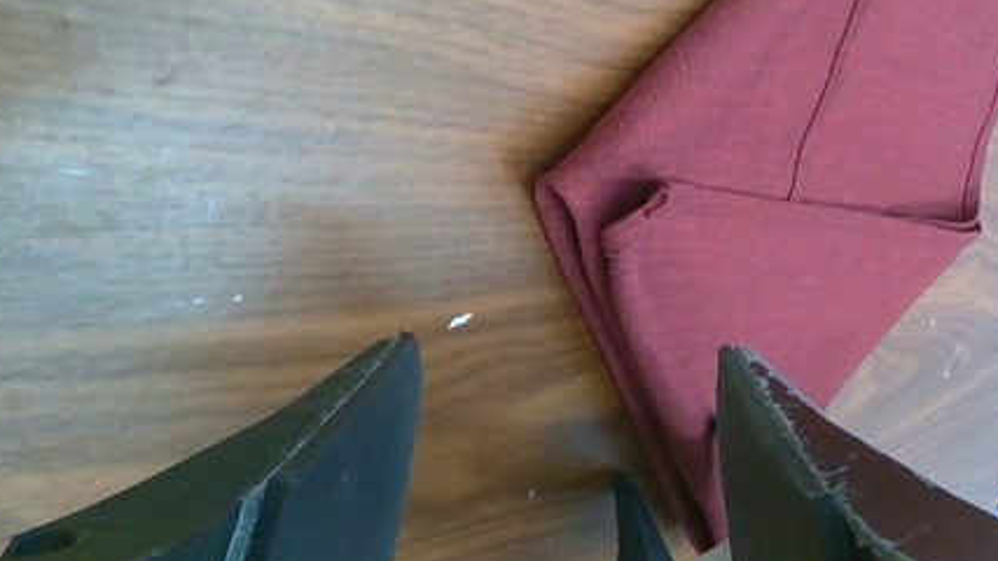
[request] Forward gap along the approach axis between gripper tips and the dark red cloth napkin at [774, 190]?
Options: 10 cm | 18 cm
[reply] 18 cm
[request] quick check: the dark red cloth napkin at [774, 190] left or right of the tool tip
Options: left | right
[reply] right
